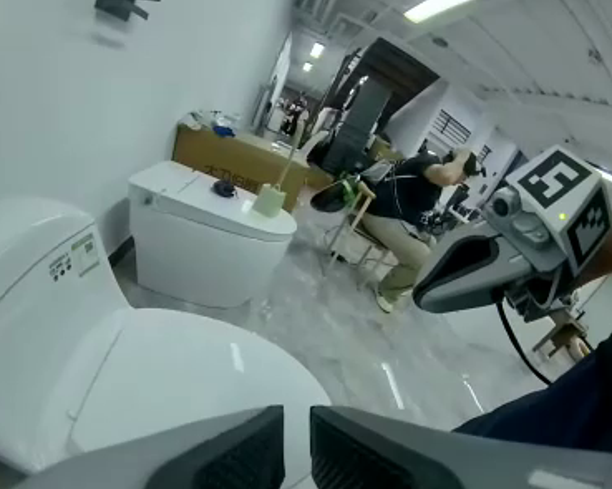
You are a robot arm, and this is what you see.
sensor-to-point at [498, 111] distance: 3.692 meters
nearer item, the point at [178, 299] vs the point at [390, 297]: the point at [178, 299]
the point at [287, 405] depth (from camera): 0.420 meters
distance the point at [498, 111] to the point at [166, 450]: 5.581 meters
